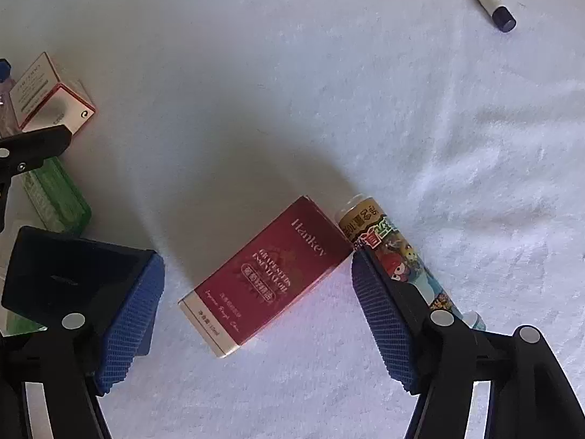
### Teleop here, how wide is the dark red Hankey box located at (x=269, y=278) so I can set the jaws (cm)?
3 cm.

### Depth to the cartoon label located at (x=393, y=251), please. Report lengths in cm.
11 cm.

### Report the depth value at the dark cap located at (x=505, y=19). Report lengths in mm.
144 mm.

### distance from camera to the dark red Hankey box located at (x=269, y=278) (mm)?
114 mm.

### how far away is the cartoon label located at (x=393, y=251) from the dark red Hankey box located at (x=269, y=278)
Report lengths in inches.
2 in.

